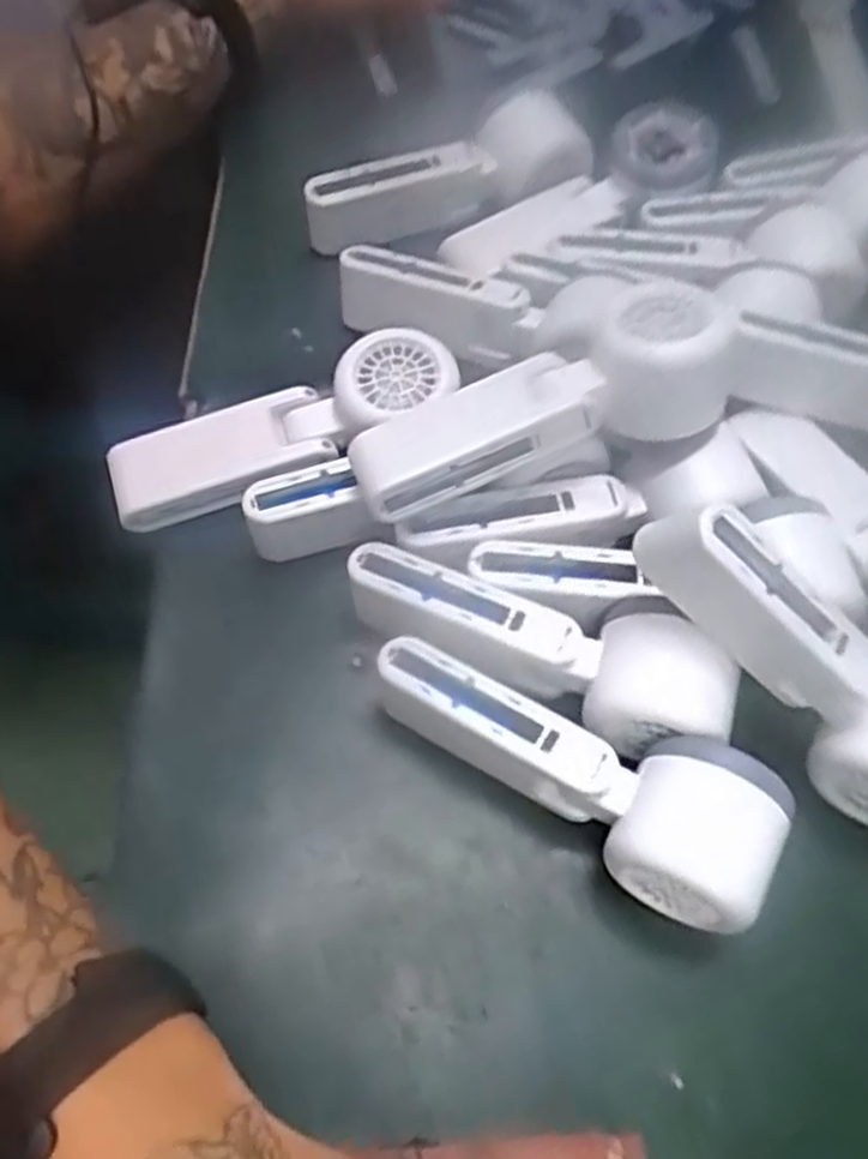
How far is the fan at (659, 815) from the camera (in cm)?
36.2
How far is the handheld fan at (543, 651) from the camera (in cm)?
38.6
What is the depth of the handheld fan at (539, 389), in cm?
39.0
